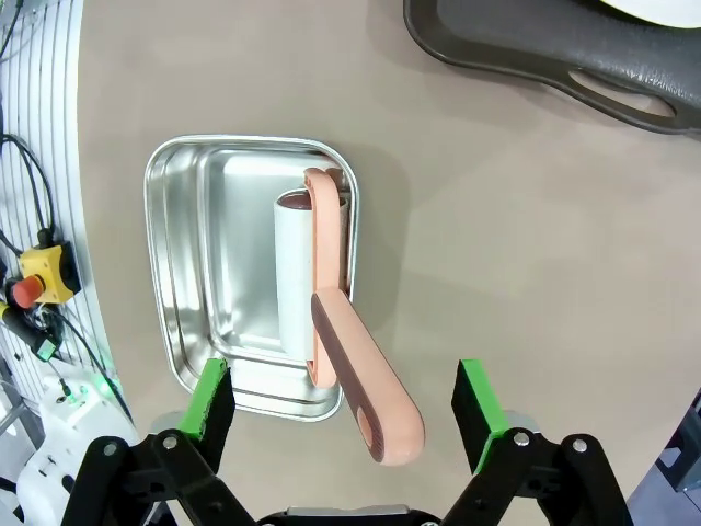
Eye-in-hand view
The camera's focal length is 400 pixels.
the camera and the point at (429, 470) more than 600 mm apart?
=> no
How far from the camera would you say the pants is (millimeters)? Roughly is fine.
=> not found
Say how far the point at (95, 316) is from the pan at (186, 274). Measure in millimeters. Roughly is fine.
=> 384
